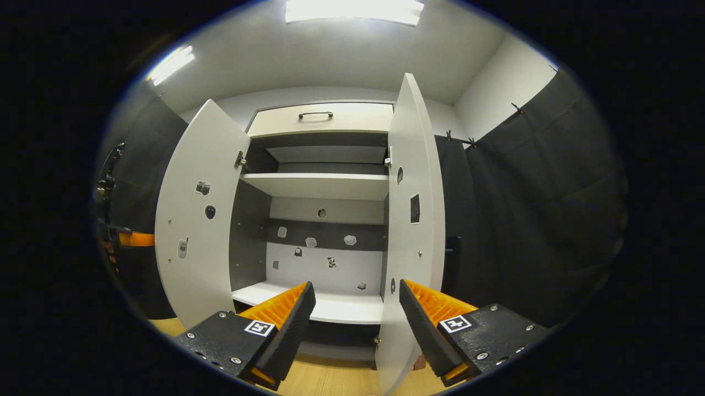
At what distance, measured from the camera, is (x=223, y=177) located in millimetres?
421

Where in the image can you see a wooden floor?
(331, 379)

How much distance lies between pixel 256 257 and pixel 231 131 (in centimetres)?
56.3

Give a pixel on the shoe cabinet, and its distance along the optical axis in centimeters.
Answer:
(323,181), 53.0 centimeters

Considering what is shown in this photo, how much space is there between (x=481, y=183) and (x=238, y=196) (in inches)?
52.42

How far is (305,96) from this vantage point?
5.846 ft

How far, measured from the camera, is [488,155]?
0.885m

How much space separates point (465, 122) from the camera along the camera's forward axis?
5.685 ft

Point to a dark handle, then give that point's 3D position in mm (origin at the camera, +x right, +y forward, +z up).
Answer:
[315, 115], at (-138, 554, 359)

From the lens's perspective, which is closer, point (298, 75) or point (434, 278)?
point (434, 278)

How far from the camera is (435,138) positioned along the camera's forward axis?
1139mm

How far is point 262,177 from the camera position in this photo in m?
0.514

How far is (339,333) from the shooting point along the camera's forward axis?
0.514 meters

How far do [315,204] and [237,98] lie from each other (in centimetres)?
255.2

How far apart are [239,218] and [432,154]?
2.036 feet

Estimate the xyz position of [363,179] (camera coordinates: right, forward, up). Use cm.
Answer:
(2.8, 49.3, 7.5)

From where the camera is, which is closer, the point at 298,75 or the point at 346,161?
the point at 346,161

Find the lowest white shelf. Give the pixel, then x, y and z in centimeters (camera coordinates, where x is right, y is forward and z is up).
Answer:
[331, 308], at (-7.2, 45.8, -38.2)

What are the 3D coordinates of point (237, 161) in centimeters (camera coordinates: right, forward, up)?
(-39.1, 47.9, 15.4)

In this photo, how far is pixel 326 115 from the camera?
55.1 cm

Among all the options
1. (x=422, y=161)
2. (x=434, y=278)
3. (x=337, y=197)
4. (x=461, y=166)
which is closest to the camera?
(x=434, y=278)
